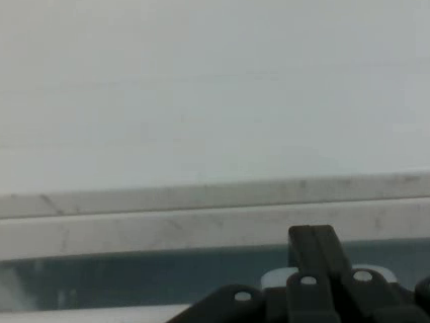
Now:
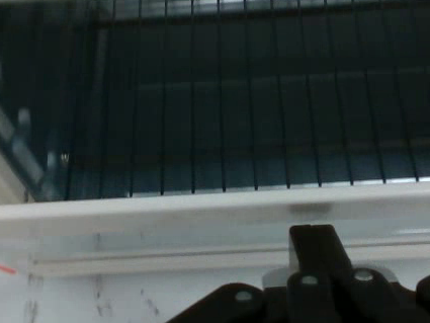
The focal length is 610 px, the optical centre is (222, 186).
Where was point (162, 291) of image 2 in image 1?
out of view
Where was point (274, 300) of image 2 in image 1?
on the gripper
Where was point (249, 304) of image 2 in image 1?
on the gripper
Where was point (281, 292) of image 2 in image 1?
on the gripper
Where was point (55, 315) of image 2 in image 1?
out of view
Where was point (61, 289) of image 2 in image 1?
out of view
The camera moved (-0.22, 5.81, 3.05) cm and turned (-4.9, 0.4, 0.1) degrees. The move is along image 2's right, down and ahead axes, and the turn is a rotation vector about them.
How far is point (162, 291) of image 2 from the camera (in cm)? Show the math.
Same point in image 1: out of view, so can't triangulate
Estimated depth ≈ 48.0 cm
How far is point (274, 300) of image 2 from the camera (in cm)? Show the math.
Same point in image 1: it moves with the camera, so can't triangulate
Estimated depth ≈ 14.6 cm
